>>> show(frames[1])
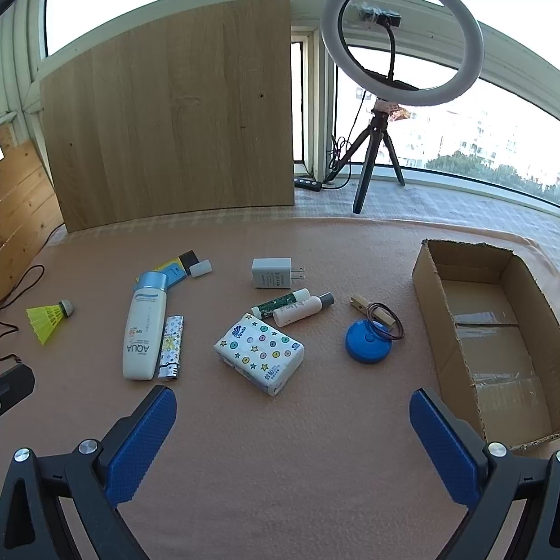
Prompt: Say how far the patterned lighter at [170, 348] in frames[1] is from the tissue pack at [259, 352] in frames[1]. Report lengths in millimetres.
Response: Estimated: 107 millimetres.

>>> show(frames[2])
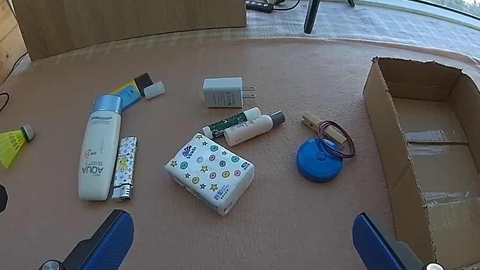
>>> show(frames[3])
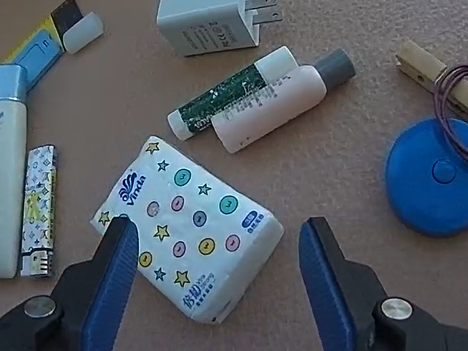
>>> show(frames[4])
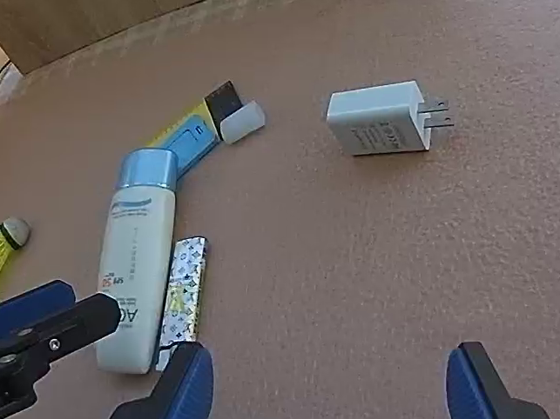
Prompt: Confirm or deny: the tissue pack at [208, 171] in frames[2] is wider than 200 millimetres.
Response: no

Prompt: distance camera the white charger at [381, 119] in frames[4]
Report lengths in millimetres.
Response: Roughly 267 millimetres.

